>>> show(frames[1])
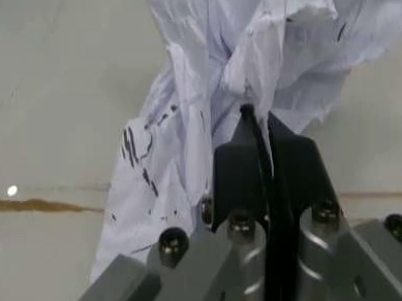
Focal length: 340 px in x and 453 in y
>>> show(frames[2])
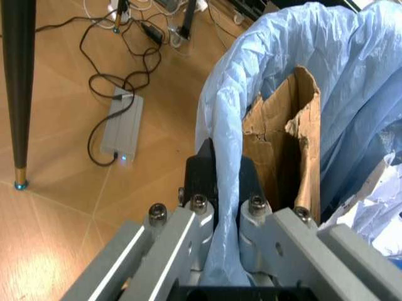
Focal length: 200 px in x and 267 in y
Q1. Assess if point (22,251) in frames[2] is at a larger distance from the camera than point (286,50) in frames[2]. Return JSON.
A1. {"value": true}

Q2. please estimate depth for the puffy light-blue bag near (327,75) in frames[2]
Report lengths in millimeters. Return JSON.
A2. {"value_mm": 150}

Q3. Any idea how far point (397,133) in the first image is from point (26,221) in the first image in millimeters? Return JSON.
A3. {"value_mm": 172}

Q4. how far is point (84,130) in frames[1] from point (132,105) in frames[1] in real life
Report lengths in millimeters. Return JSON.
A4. {"value_mm": 27}

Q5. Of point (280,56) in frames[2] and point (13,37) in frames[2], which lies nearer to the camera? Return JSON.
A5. {"value": "point (280,56) in frames[2]"}

